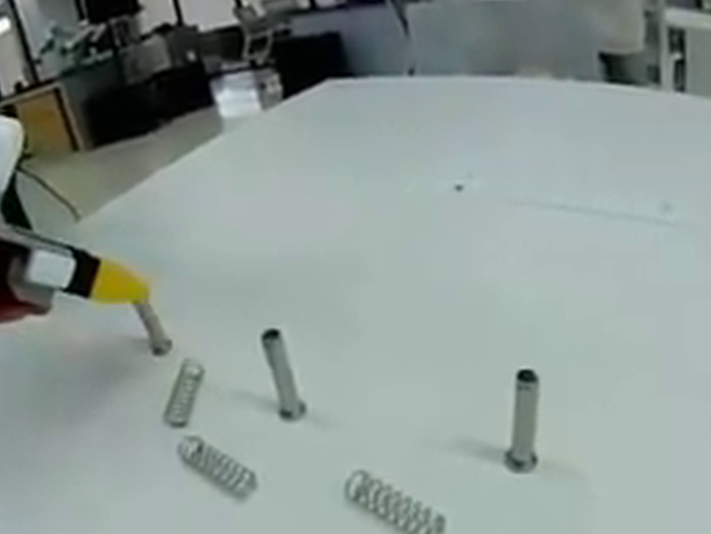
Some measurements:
Work out which of the spot at pixel (47, 31) and the spot at pixel (695, 231) is closer to the camera.
A. the spot at pixel (695, 231)
B. the spot at pixel (47, 31)
A
Is distance camera to the spot at pixel (315, 193) smaller than 0.3m?
A. No
B. Yes
A
The spot at pixel (50, 75) further away than the spot at pixel (242, 143)?
A. Yes
B. No
A
Would the spot at pixel (69, 373) be farther from the viewpoint than the spot at pixel (69, 524)?
A. Yes
B. No
A
What distance is there between the spot at pixel (315, 193) and the spot at pixel (242, 143)?
A. 0.319m
B. 0.641m
A
